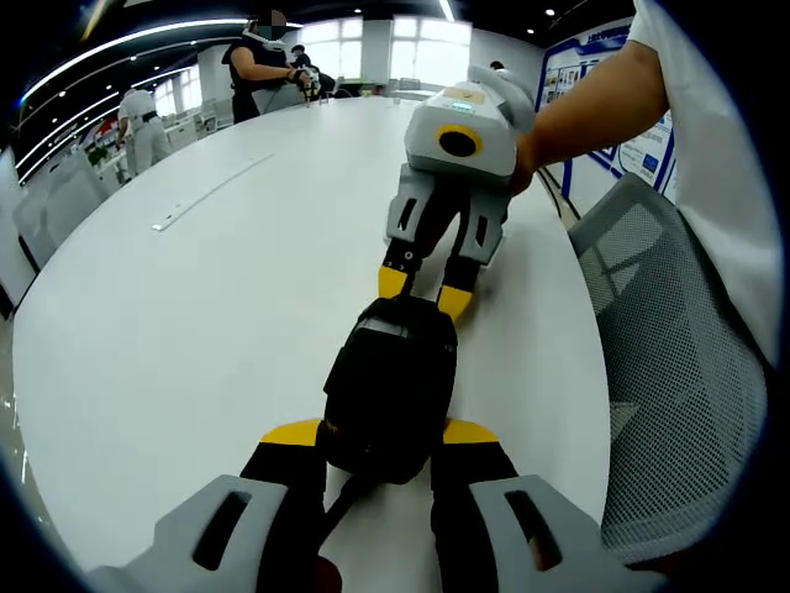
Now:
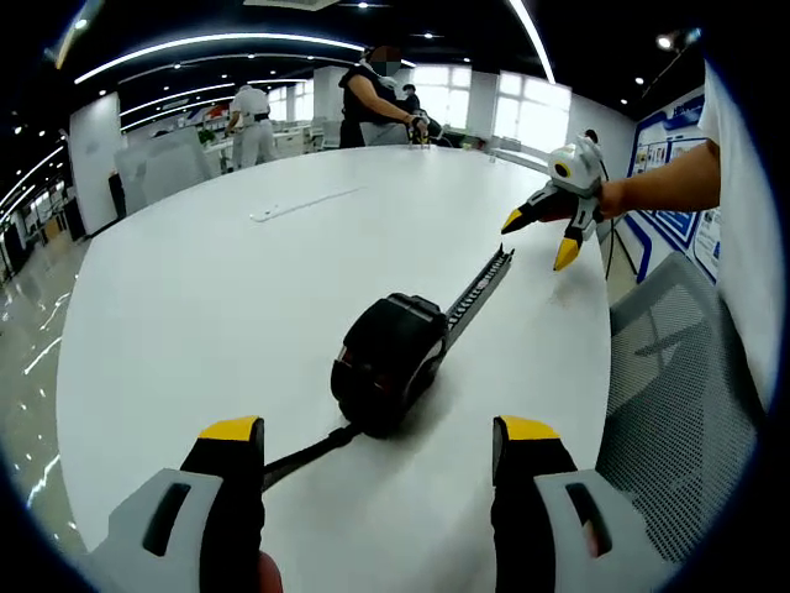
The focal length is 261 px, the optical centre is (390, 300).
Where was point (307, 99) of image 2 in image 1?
[194, 85]
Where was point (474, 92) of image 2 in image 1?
[367, 40]
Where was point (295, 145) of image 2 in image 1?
[188, 134]
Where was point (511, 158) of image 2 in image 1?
[414, 97]
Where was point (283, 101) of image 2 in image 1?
[170, 95]
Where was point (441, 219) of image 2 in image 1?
[362, 172]
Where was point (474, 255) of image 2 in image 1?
hidden
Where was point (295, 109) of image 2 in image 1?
[183, 99]
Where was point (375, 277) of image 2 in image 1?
[309, 262]
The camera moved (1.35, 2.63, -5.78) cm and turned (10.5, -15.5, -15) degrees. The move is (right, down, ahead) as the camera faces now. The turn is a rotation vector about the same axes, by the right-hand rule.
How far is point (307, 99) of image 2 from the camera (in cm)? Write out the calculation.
Same point in image 1: (194, 85)
Lens distortion: too large to triangulate
Depth by eye ≈ 473.2 cm
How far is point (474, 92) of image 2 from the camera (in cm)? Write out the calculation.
Same point in image 1: (367, 40)
Lens distortion: too large to triangulate
Depth by eye ≈ 419.5 cm
